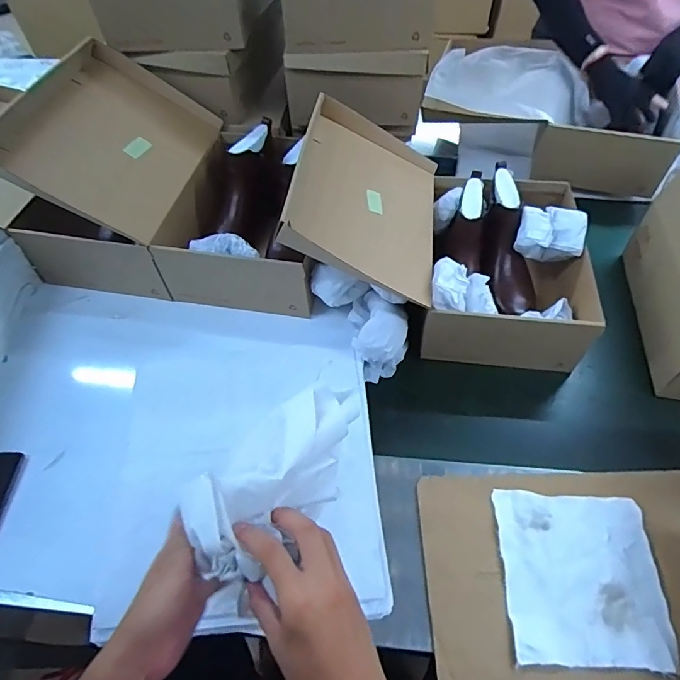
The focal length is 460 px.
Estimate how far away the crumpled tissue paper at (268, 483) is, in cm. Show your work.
Edge pixels: (192, 546), (360, 403)
True span ≈ 22.2 cm
Apparent span = √((360 - 192)² + (546 - 403)²) = 221 px
Depth = focal length · true span / apparent span = 460 · 22.2 / 221 = 46.2 cm
